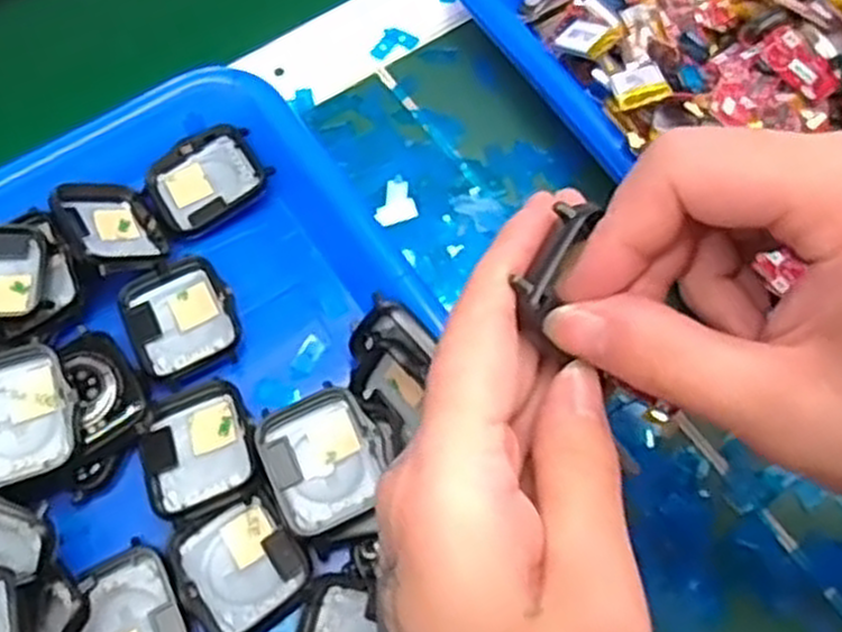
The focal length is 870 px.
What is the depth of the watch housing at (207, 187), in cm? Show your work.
Opposite edges: (154, 210), (253, 151)
Physical span ≈ 4.6 cm
Span in the image = √((253 − 154)² + (210 − 151)²) = 115 px
Distance = focal length × physical span / span in the image = 870 × 4.6 / 115 = 34.8 cm
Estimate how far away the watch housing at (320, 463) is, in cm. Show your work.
Opposite edges: (296, 402), (352, 521)
Physical span ≈ 4.5 cm
Span in the image = √((352 − 296)² + (521 − 402)²) = 132 px
Distance = focal length × physical span / span in the image = 870 × 4.5 / 132 = 29.7 cm
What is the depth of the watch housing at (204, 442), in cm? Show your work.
Opposite edges: (177, 394), (214, 506)
Physical span ≈ 4.0 cm
Span in the image = √((214 − 177)² + (506 − 394)²) = 118 px
Distance = focal length × physical span / span in the image = 870 × 4.0 / 118 = 29.5 cm
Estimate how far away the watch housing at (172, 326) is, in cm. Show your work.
Opposite edges: (128, 338), (233, 296)
Physical span ≈ 4.2 cm
Span in the image = √((233 − 128)² + (338 − 296)²) = 113 px
Distance = focal length × physical span / span in the image = 870 × 4.2 / 113 = 32.3 cm
